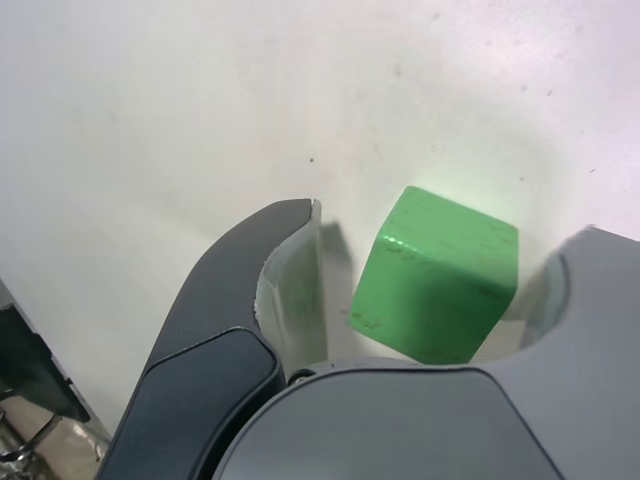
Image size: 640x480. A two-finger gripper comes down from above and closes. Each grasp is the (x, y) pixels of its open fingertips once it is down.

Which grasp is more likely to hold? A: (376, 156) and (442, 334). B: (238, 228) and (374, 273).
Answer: A

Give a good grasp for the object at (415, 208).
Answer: [[355, 224], [522, 294]]

